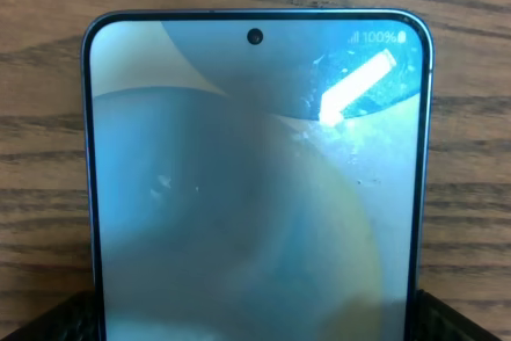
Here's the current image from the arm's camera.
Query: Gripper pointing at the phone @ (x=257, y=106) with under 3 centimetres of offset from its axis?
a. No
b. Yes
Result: a.
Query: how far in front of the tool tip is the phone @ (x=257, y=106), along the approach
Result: 10 millimetres.
